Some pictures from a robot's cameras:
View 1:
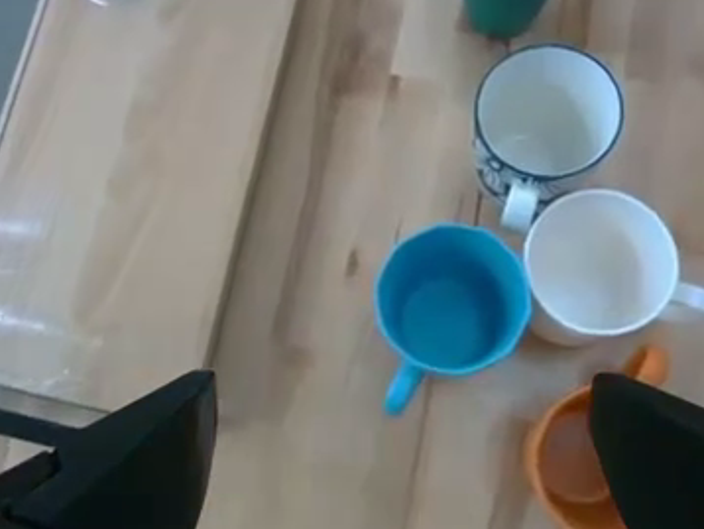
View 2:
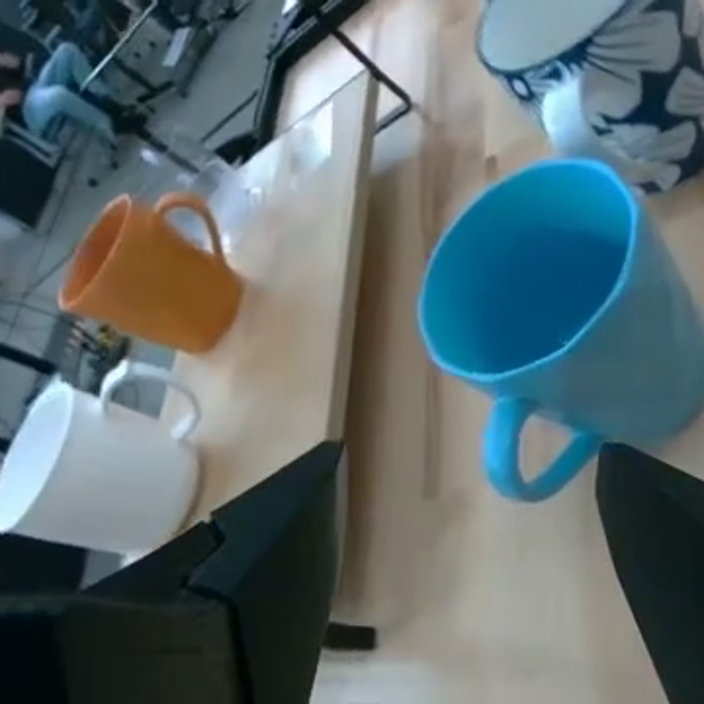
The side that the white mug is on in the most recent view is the left.
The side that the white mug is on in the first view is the right.
